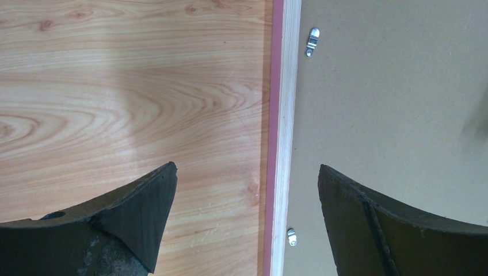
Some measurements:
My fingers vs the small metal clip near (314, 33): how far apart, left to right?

57 millimetres right.

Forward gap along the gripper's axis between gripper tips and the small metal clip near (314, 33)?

Around 125 millimetres forward.

